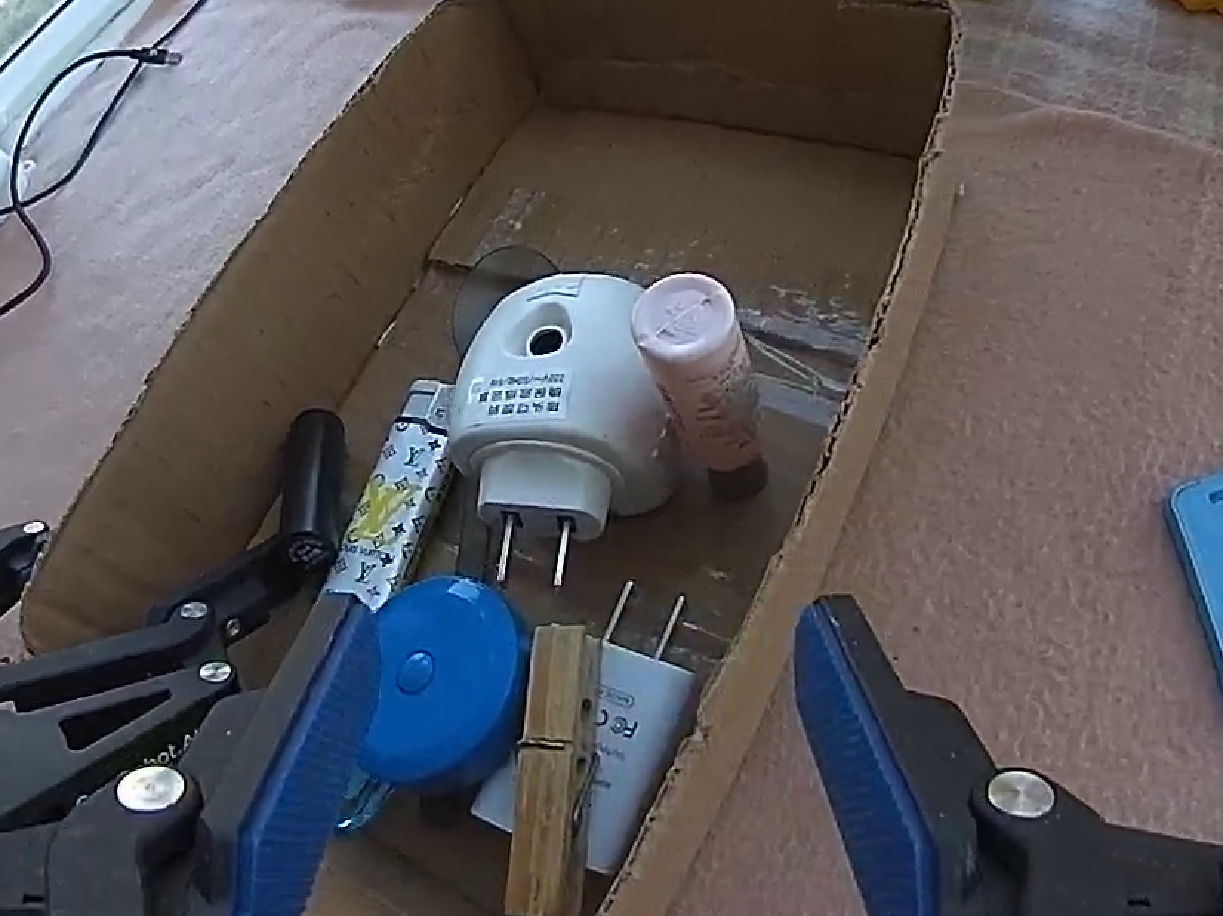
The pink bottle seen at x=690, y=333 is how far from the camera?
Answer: 17.1 centimeters.
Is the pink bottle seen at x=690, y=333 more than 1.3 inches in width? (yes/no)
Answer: No.
